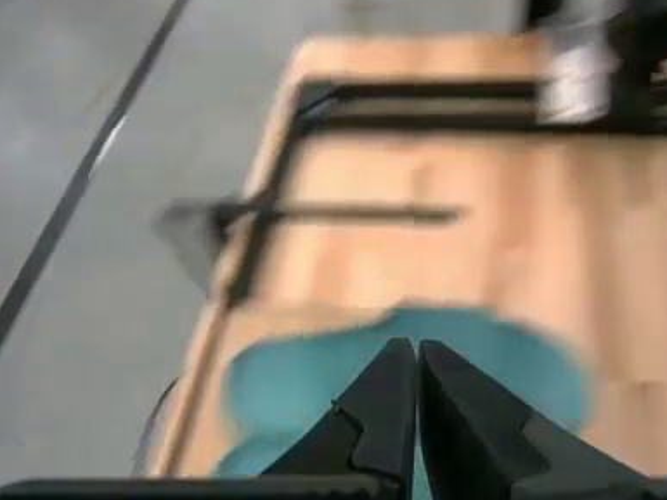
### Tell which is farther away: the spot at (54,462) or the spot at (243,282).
the spot at (54,462)

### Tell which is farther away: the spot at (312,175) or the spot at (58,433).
the spot at (58,433)

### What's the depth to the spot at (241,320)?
about 22.1 in

